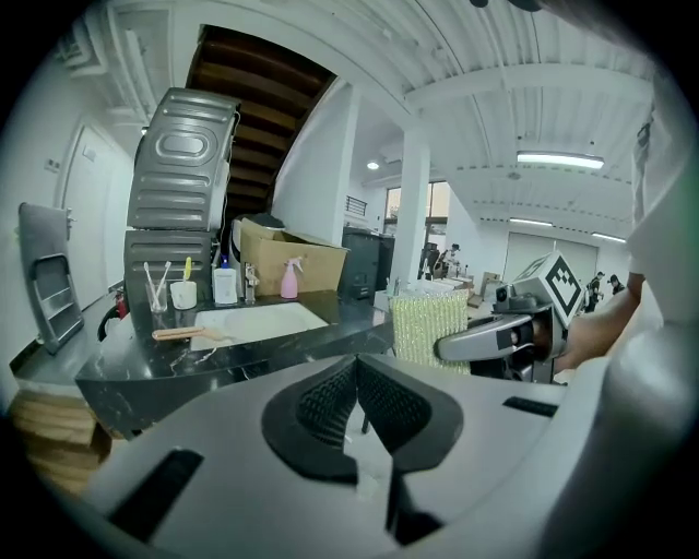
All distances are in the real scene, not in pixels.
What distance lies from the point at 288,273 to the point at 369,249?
1071 mm

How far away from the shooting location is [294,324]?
1.847 feet

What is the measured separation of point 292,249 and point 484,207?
5.789 meters

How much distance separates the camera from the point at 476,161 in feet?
6.863

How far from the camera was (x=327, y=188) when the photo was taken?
1.296 metres

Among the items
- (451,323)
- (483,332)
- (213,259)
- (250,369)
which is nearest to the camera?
(483,332)

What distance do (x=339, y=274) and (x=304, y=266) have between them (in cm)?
27.0

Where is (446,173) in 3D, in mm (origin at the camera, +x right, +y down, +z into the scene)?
(1807, -1978, 2596)

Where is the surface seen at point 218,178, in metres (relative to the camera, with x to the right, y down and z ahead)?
(-0.793, -0.590, 0.748)

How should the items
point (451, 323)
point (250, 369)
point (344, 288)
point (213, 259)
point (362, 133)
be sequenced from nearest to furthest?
point (451, 323) → point (250, 369) → point (213, 259) → point (344, 288) → point (362, 133)

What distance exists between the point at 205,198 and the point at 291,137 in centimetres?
148.7

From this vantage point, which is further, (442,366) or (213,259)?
(213,259)

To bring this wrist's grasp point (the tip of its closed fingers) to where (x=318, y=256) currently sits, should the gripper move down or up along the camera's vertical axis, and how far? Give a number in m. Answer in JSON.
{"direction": "up", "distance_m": 0.170}

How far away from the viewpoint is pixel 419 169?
5.103 feet

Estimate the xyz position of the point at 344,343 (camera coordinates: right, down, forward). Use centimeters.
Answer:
(-2.1, 21.1, 50.0)

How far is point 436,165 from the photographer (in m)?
2.391

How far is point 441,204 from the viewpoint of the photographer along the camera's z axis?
5.475 meters

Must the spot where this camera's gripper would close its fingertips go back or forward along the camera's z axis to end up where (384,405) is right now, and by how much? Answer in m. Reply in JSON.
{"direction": "back", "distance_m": 0.031}

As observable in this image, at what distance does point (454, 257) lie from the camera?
561.6 centimetres

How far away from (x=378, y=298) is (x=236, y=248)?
4.750ft

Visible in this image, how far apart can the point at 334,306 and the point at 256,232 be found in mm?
806

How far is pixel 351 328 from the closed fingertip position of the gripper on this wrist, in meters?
0.472

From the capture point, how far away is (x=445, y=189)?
5.330 meters

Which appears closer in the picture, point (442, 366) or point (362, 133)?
point (442, 366)

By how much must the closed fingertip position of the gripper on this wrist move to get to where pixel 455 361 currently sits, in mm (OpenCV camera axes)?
(102, 36, 35)

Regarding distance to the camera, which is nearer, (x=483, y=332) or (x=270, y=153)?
(x=483, y=332)

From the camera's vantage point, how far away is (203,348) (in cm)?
30.9
